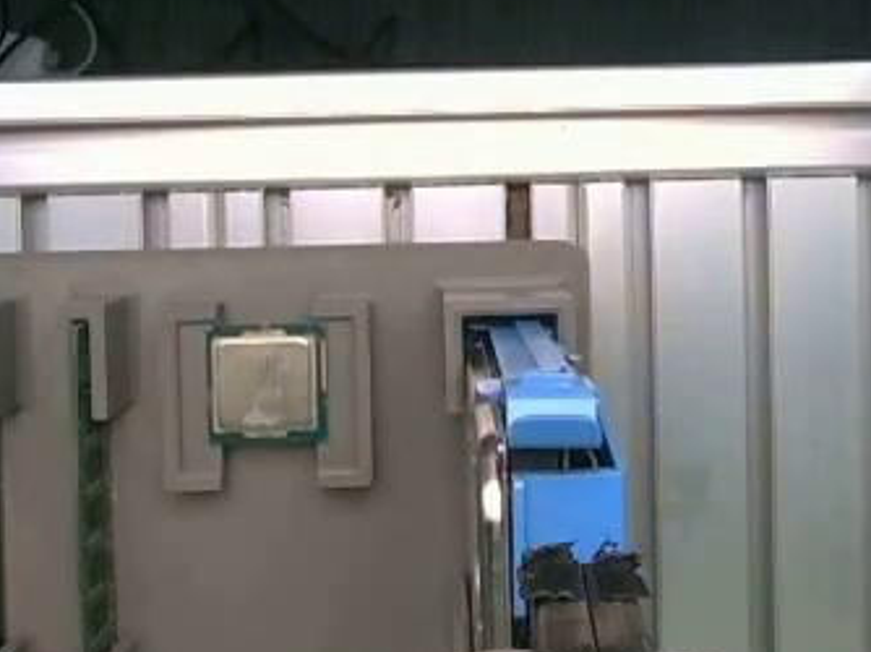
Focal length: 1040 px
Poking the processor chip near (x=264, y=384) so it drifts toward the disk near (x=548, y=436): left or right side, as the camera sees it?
Left.

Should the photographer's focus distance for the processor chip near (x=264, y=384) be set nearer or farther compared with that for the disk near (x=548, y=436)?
Farther.

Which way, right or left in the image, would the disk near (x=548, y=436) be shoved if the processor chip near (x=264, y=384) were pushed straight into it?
Right.

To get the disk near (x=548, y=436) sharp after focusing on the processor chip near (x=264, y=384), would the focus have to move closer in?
Yes.

